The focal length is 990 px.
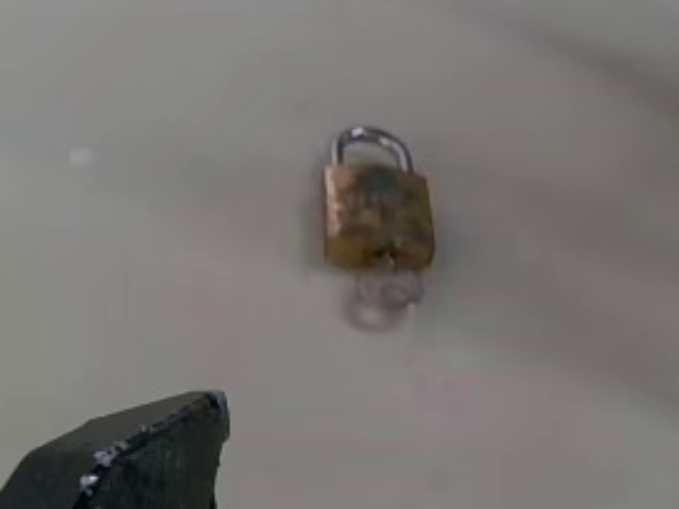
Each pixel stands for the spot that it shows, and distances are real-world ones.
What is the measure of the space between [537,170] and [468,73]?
0.129ft

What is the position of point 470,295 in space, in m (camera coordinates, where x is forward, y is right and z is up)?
(0.202, 0.027, -0.009)

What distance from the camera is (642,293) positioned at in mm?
208

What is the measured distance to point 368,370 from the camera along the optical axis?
0.605 ft

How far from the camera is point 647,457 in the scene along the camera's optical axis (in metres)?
0.176

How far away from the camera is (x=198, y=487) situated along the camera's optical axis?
9.6 centimetres

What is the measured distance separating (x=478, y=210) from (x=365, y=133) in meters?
0.033

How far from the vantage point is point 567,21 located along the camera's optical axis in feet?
0.943

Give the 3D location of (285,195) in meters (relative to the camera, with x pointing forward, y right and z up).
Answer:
(0.216, -0.011, 0.012)

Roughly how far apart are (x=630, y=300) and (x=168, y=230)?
9.7 centimetres

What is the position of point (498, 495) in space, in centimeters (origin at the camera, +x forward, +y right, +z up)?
(16.7, 2.7, -4.2)

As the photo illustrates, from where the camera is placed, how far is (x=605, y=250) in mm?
217

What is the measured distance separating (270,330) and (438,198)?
0.055 m

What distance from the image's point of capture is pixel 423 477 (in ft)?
0.549

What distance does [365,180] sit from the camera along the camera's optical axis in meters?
0.212

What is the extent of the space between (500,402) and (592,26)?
14.8 centimetres

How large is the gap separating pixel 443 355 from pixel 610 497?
42 millimetres

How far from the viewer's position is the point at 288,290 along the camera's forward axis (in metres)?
0.197
